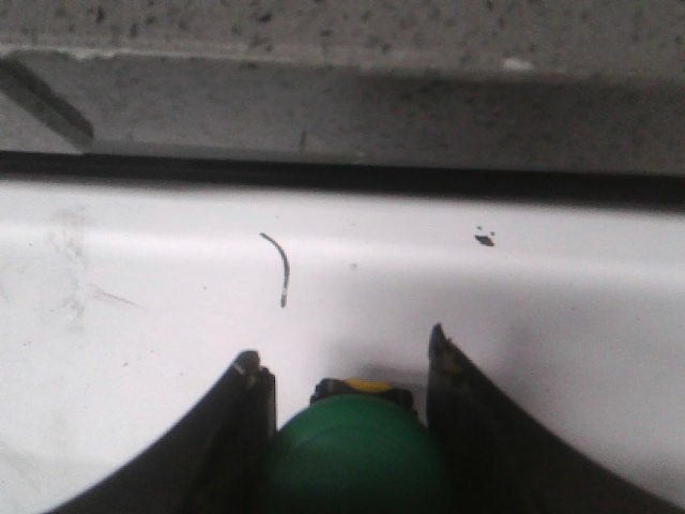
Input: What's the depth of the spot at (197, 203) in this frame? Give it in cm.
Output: 19.5
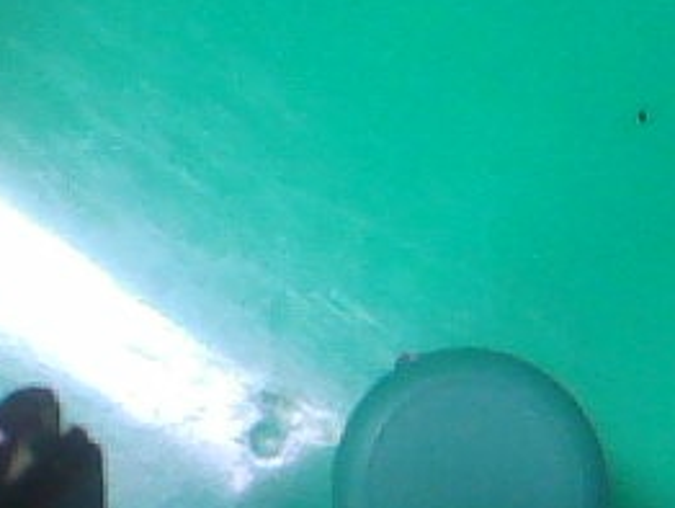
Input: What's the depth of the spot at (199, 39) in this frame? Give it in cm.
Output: 27.2
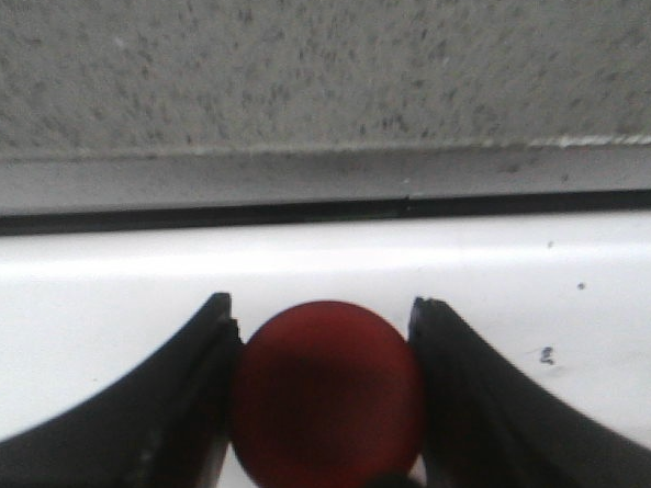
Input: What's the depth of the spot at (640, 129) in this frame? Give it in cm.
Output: 16.6
